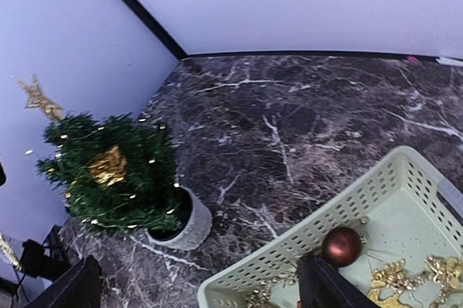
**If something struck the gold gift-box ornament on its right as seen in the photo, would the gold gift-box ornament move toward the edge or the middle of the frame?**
The edge

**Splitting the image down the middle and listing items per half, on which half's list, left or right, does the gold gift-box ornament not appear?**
Right

